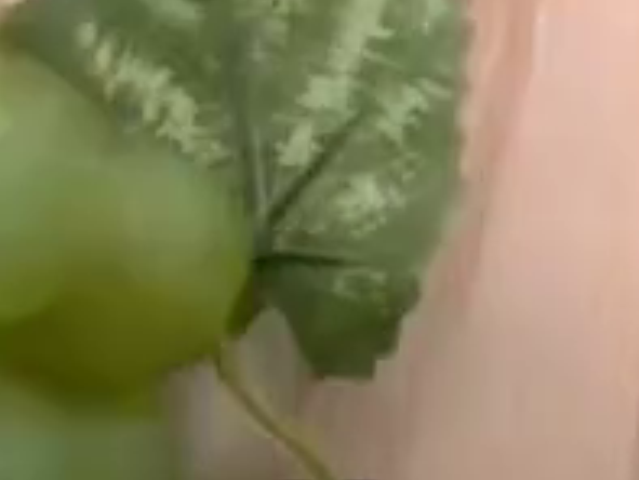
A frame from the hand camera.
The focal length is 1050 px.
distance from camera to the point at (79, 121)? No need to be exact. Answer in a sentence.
That's 3 in.

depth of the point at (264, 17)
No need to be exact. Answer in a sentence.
Its depth is about 3 in.

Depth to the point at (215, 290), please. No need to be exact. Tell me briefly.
Looks like 3 in.

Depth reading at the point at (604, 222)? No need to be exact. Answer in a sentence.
It's 5 in away.

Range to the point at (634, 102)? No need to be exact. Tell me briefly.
Somewhere near 5 in.

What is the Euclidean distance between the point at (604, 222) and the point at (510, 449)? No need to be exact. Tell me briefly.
Looks like 1 in.

